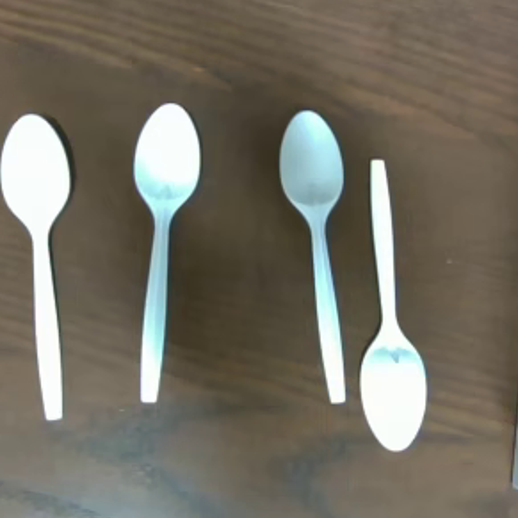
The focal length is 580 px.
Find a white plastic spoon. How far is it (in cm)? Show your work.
Pixel: (34, 155)
Opposite edges: (28, 114), (61, 417)
Span in pixels = sqrt((61 - 28)^2 + (417 - 114)^2) = 305 px
Physical span: about 17.1 cm
Depth = focal length * physical span / span in pixels = 580 * 17.1 / 305 = 32.5 cm
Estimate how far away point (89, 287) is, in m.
0.319
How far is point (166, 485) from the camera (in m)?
0.298
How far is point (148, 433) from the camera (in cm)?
30.3
